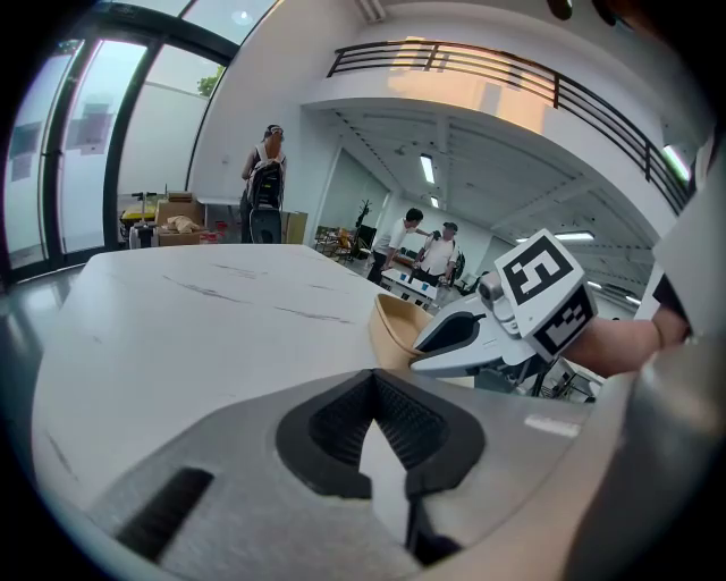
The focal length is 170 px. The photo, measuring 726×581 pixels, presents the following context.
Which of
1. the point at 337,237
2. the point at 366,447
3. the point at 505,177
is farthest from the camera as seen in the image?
the point at 337,237

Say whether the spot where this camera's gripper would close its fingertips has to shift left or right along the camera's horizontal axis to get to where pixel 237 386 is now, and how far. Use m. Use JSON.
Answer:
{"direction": "left", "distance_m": 0.140}

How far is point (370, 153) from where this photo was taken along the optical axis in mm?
3705

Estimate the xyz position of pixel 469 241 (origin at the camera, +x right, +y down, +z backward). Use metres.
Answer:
(3.087, -1.428, -4.656)

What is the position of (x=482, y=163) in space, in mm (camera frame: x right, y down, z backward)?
(2049, -2209, -2300)

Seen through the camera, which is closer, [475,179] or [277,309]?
[277,309]

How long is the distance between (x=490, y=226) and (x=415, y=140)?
345.4cm

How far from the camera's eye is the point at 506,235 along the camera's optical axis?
13.913 ft

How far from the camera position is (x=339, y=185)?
358.6 cm

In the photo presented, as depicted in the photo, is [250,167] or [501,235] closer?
[250,167]

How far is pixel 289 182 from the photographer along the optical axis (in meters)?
2.450

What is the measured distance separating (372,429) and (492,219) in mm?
5874

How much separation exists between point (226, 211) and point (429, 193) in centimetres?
520.7

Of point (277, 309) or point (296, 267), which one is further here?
point (296, 267)

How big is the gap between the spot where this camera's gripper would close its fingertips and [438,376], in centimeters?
10.1

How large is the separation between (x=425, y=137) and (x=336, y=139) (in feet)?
5.583

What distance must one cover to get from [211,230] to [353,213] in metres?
3.696

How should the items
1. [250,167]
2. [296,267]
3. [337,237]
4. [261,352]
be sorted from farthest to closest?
1. [337,237]
2. [250,167]
3. [296,267]
4. [261,352]

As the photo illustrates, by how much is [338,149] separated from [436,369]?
13.280 feet

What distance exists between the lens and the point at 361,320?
328mm

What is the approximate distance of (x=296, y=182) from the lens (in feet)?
8.401

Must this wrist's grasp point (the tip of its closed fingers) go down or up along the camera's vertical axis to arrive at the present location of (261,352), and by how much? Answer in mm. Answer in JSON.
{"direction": "down", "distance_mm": 27}

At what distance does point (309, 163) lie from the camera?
100.98 inches

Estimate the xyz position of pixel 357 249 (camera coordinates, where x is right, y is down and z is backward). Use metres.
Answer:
(-0.252, -1.069, -4.593)

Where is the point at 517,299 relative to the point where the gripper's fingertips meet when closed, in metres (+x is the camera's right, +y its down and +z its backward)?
(0.116, -0.044, -0.005)

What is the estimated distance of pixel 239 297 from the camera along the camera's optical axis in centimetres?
25.6

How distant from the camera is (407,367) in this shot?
0.217 m
